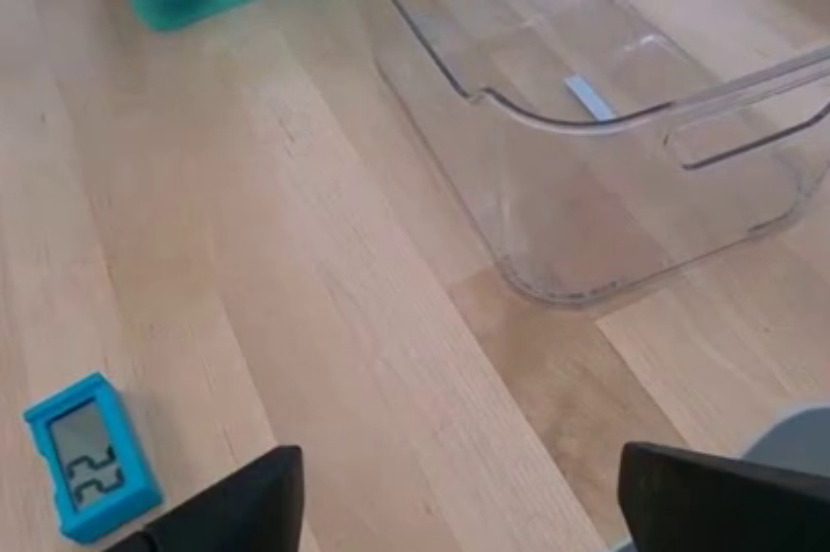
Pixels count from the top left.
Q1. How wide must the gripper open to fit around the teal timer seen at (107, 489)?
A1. My estimate is 3.5 cm.

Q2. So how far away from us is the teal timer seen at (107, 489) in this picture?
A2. That's 25.7 cm.

